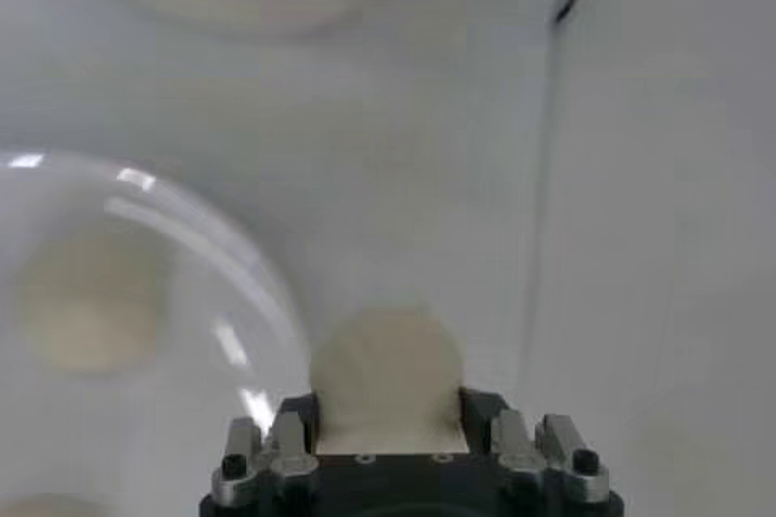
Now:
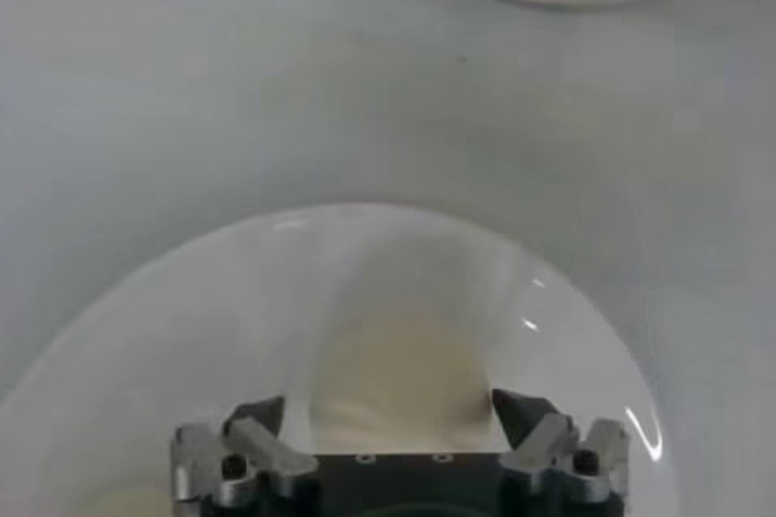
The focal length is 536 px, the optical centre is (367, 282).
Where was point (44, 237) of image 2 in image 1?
out of view
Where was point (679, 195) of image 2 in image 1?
[359, 129]
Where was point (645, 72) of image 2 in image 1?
[329, 35]
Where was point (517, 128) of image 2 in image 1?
[220, 68]
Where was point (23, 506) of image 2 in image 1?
out of view
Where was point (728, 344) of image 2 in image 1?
[403, 244]
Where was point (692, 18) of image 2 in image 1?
out of view
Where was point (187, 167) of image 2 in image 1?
out of view
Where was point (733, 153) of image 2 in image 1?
[404, 101]
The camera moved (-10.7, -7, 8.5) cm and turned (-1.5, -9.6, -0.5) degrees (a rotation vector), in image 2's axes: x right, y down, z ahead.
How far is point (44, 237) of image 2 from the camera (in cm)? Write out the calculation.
Same point in image 1: out of view, so can't triangulate
Depth by eye ≈ 21.0 cm
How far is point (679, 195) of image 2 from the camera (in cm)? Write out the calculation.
Same point in image 1: (359, 129)
Lens distortion: small
Without the rotation = (359, 129) rotated by (1.5, 9.6, 0.5) degrees = (451, 112)
Shift in x = 451 − 679 = -228 px
Pixels from centre = 451 − 367 = 84 px
Depth = (focal length × move right − pixels from centre × move ahead) ÷ shift = (536 × (-10.7) − 84 × 8.5) ÷ (-228) = (-5735.2 − 714) ÷ (-228) = -6449.2 ÷ (-228) = 28.3 cm
